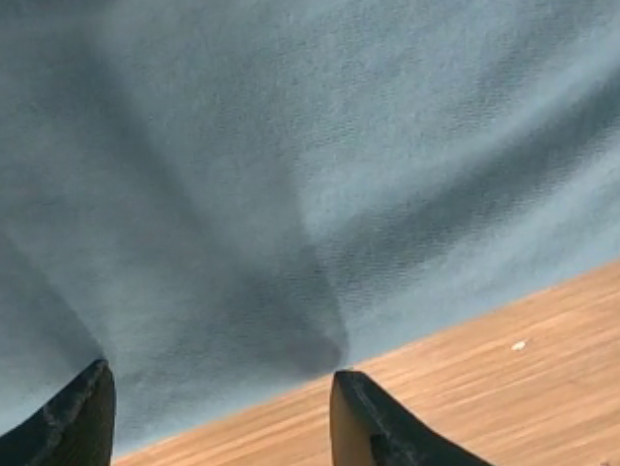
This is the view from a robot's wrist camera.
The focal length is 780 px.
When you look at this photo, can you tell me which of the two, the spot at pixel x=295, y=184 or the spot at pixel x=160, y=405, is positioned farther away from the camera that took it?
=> the spot at pixel x=160, y=405
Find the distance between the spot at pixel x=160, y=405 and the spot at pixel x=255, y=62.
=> about 8 cm
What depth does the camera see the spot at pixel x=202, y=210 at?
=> about 13 cm
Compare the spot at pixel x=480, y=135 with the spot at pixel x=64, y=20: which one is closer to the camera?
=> the spot at pixel x=64, y=20
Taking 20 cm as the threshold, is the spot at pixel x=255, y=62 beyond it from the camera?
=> no
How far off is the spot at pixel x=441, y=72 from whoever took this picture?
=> about 12 cm
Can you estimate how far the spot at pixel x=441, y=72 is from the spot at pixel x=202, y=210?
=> about 4 cm
